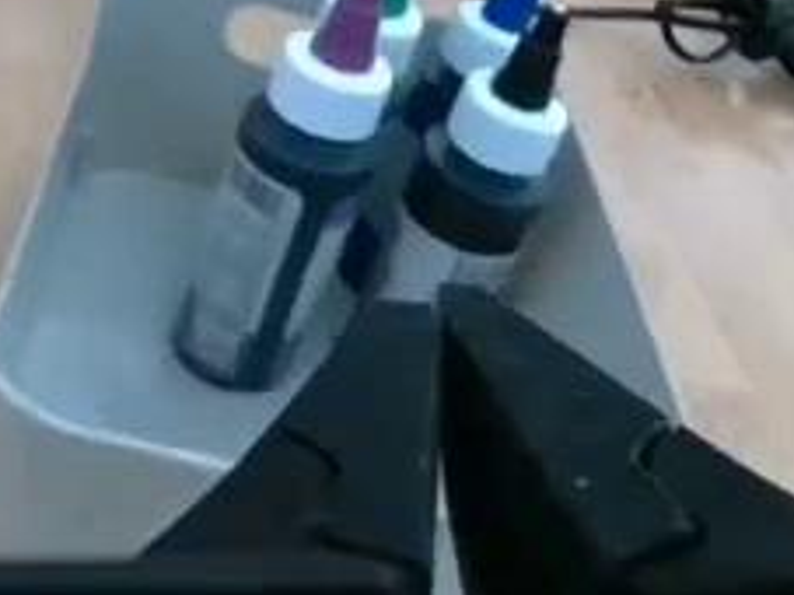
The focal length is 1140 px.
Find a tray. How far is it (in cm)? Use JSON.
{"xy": [75, 390], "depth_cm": 28.6}
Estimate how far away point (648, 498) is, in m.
0.065
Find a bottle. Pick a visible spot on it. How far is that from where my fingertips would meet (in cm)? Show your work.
Where the fingertips would meet: pixel (435, 326), depth: about 10.9 cm
Bottle: pixel (299, 173), depth: about 26.7 cm
Forward = object depth - fingertip depth = 26.7 - 10.9 = 15.8 cm
Right of the fingertips: about -1.7 cm
Down from the fingertips: about -0.9 cm
Distance = sqrt(forward^2 + right^2 + down^2) = sqrt(15.8^2 + (-1.7)^2 + (-0.9)^2) = 15.9 cm
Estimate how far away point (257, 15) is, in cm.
35.7
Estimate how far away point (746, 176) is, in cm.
52.0
